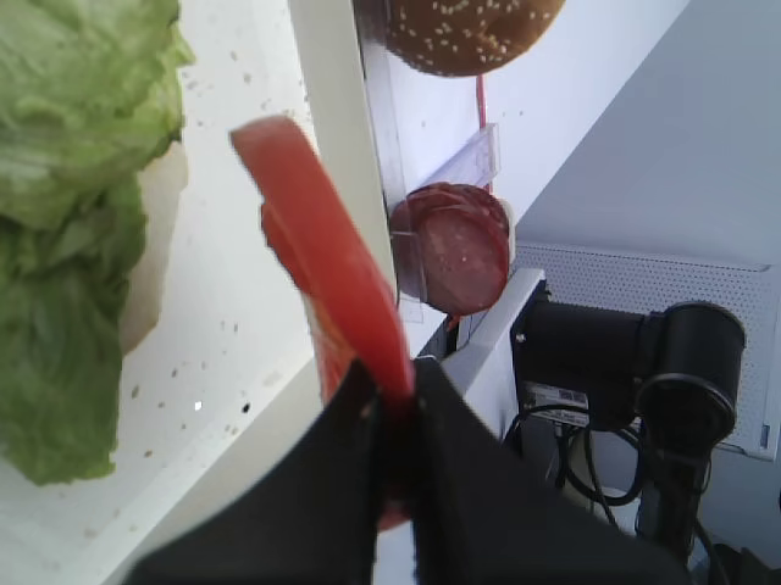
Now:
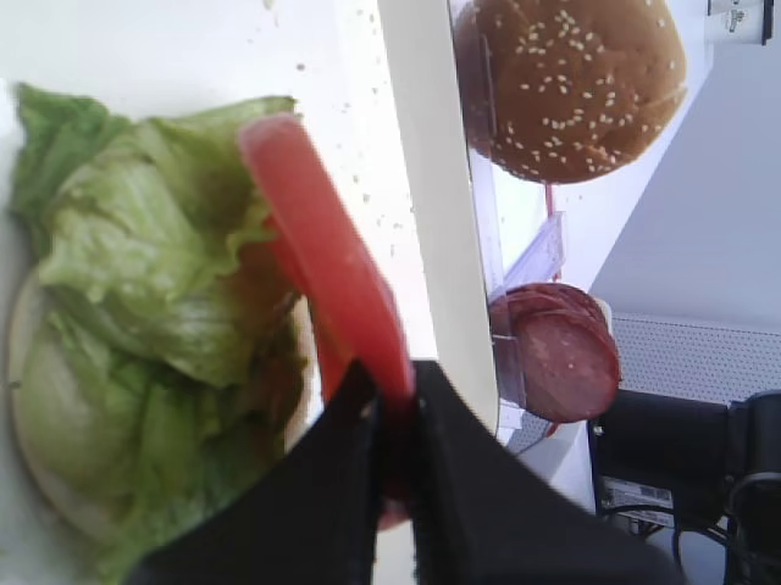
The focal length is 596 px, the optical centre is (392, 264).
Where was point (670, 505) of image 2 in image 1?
[586, 406]
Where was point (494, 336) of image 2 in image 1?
[395, 233]
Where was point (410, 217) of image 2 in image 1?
[304, 106]
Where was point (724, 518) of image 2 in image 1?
[637, 420]
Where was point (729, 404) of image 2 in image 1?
[646, 313]
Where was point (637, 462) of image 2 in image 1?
[556, 367]
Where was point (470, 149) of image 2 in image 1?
[361, 34]
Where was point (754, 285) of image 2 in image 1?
[716, 220]
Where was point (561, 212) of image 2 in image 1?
[493, 124]
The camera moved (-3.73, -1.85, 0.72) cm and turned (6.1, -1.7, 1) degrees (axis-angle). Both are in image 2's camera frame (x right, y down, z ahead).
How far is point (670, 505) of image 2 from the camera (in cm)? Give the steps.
Match in image 1: (586, 406)
Lens distortion: small
Corrected for the turn = (586, 406) rotated by (-6.1, 1.7, -1) degrees = (615, 473)
Parallax in x = 615 − 670 = -55 px
Pixels from centre = 615 − 392 = 223 px
Depth = (focal length × move right − pixels from centre × move ahead) ÷ parallax = (596 × (-3.73) − 223 × 0.72) ÷ (-55) = (-2223.08 − 160.56) ÷ (-55) = -2383.64 ÷ (-55) = 43.3 cm
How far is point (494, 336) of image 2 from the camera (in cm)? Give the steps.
Match in image 1: (395, 233)
Lens distortion: small
Corrected for the turn = (395, 233) rotated by (-6.1, 1.7, -1) degrees = (413, 296)
Parallax in x = 413 − 494 = -81 px
Pixels from centre = 413 − 392 = 21 px
Depth = (focal length × move right − pixels from centre × move ahead) ÷ parallax = (596 × (-3.73) − 21 × 0.72) ÷ (-81) = (-2223.08 − 15.12) ÷ (-81) = -2238.2 ÷ (-81) = 27.6 cm
